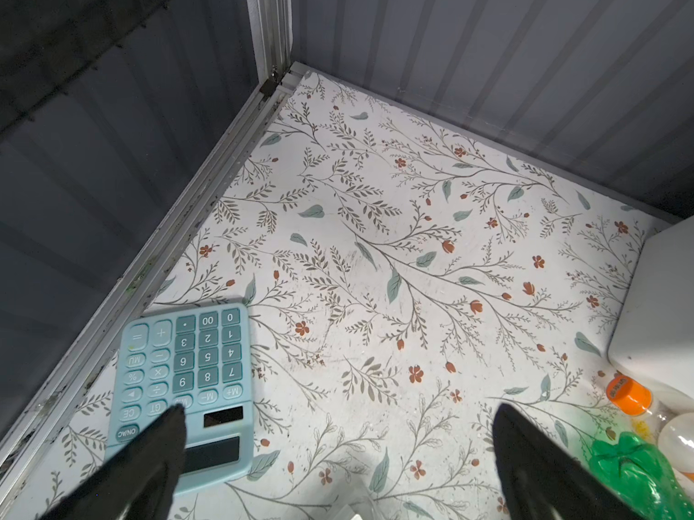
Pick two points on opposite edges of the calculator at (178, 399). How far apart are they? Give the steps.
Physical span ≈ 12.0 cm
Edge pixels: (112, 401), (252, 397)
Span in the image = sqrt((252 - 112)^2 + (401 - 397)^2) = 140 px
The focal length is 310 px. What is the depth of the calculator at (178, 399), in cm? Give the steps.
Distance from the camera = focal length * physical span / span in the image = 310 * 12.0 / 140 = 26.6 cm
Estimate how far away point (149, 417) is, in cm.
26.5
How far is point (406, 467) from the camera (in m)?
0.29
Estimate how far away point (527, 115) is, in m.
0.44
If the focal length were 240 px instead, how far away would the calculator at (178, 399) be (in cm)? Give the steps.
Distance from the camera = focal length * physical span / span in the image = 240 * 12.0 / 140 = 20.6 cm
